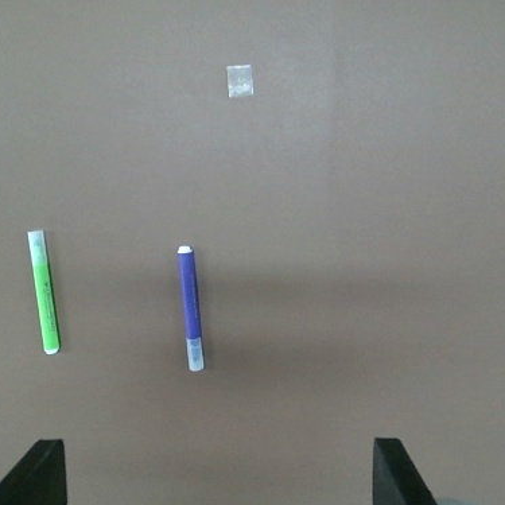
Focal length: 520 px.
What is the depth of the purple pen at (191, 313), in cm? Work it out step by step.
True size ≈ 13.5 cm
Edges: (184, 245), (197, 371)
Size in pixels = √((197 - 184)² + (371 - 245)²) = 127 px
Depth = focal length · true size / size in pixels = 520 · 13.5 / 127 = 55.3 cm
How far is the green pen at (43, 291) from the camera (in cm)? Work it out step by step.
True size ≈ 13.1 cm
Edges: (35, 230), (52, 353)
Size in pixels = √((52 - 35)² + (353 - 230)²) = 124 px
Depth = focal length · true size / size in pixels = 520 · 13.1 / 124 = 54.9 cm
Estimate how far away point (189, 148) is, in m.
0.524
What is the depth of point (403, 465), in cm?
13.1
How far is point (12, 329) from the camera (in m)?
0.561
